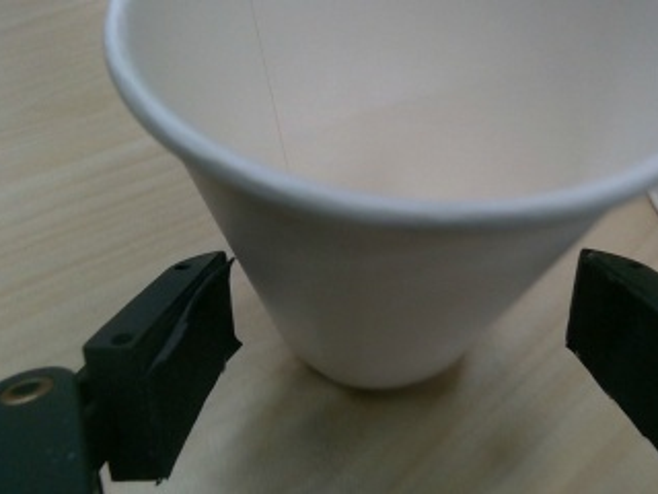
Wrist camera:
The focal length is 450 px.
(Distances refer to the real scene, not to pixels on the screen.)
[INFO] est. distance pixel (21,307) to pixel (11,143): 8.2 centimetres
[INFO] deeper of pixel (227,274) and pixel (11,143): pixel (11,143)
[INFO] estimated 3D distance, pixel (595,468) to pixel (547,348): 3.3 centimetres
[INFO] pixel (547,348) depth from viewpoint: 13.1 centimetres
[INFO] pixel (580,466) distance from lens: 11.2 centimetres
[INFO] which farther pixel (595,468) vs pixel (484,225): pixel (595,468)
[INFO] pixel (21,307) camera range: 14.2 centimetres
